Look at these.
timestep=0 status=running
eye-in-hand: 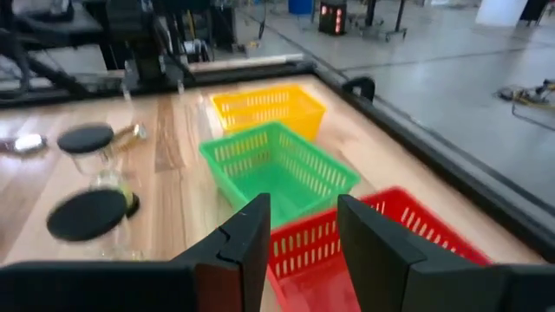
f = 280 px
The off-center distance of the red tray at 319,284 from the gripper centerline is 2.6 cm to the right.
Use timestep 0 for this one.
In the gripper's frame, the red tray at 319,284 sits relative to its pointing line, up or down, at 13.4 cm down.
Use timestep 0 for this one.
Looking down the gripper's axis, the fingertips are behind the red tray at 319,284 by 9.5 cm.
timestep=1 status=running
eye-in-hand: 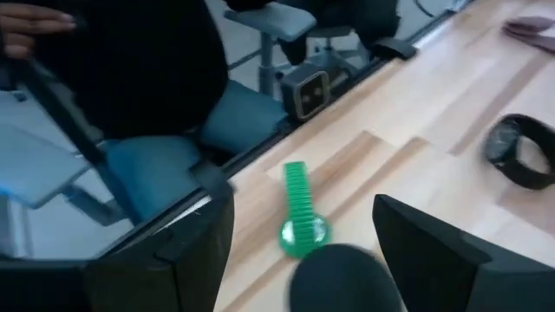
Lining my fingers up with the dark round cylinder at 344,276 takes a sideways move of 1.7 cm to the right.
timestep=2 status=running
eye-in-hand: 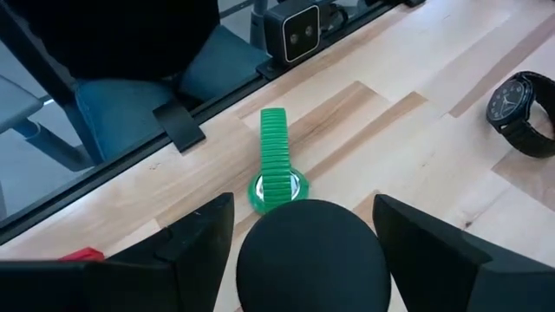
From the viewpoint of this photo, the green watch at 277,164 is 18.4 cm away.
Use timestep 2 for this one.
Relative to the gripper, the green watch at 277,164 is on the left.
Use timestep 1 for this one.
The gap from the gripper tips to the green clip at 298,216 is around 10.7 cm.
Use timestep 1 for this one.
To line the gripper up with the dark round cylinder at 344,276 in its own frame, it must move 3.0 cm down.
